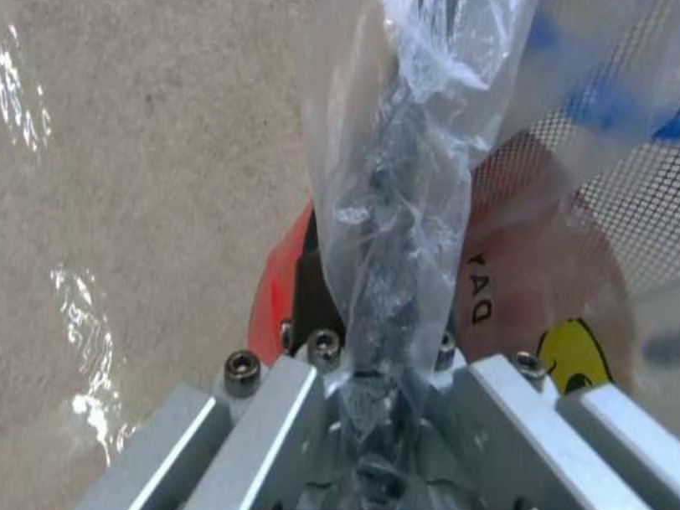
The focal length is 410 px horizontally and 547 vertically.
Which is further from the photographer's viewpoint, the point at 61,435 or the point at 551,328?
the point at 61,435

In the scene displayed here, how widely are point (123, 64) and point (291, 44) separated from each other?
20.1 centimetres

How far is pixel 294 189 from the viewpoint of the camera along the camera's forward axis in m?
0.482

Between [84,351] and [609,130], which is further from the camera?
[84,351]

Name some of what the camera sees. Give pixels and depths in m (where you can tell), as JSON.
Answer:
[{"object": "reddish-brown wrapper", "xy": [533, 279], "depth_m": 0.228}, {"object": "trash bin", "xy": [275, 296]}]

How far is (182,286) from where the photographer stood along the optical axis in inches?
16.89

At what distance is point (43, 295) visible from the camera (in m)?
0.388

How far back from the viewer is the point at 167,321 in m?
0.419

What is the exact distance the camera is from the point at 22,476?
14.16 inches

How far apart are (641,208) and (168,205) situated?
0.407 meters

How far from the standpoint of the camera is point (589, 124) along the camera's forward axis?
193mm

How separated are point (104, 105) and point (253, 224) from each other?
19.2 cm

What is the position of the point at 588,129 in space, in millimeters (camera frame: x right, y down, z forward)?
(115, -44, 195)

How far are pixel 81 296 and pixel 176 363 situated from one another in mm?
107

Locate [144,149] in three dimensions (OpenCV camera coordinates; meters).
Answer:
(-0.217, -0.088, 0.440)

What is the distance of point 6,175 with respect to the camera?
0.396 m

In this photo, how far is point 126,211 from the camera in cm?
42.5

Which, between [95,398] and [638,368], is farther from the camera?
[95,398]
